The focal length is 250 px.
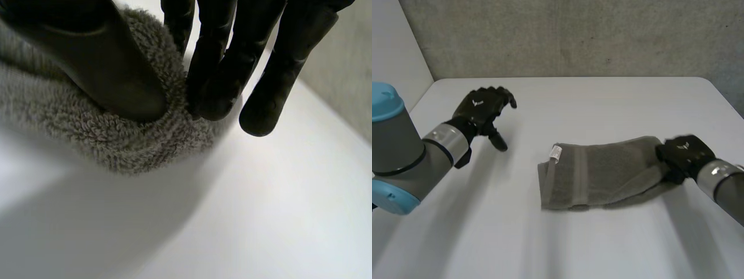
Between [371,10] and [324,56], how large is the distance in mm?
114

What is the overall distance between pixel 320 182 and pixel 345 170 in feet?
0.330

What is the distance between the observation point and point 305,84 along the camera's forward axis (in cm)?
60.6

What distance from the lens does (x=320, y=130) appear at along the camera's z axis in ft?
1.586

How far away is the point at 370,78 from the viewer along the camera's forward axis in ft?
1.776

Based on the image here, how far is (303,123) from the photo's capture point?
0.462 meters

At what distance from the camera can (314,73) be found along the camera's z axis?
59.4cm

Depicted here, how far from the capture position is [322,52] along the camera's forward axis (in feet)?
1.872

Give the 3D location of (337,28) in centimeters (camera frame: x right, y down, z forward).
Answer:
(33.6, -24.5, 54.0)

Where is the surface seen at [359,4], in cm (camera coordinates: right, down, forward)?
(36.1, -28.0, 50.7)

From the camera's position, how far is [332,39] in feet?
1.810

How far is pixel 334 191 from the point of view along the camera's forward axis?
38.6 centimetres

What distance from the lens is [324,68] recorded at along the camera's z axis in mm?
580

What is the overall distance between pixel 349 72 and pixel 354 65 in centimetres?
1.8

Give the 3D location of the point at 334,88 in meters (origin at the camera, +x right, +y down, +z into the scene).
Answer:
(0.354, -0.120, 0.584)
